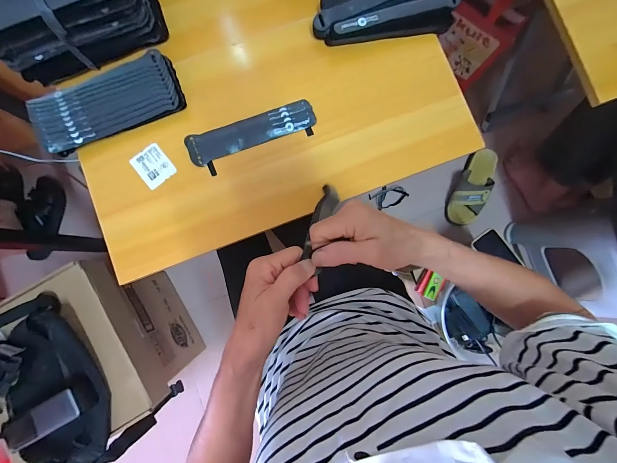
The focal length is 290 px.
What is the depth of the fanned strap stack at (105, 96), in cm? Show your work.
Edge pixels: (37, 134), (176, 75)
Actual size ≈ 22.5 cm
Size in the image = √((176 - 37)² + (134 - 75)²) = 151 px
Depth = focal length · actual size / size in the image = 290 · 22.5 / 151 = 43.2 cm
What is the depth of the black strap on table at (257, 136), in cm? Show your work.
Edge pixels: (190, 159), (316, 119)
Actual size ≈ 20.3 cm
Size in the image = √((316 - 190)² + (159 - 119)²) = 132 px
Depth = focal length · actual size / size in the image = 290 · 20.3 / 132 = 44.6 cm
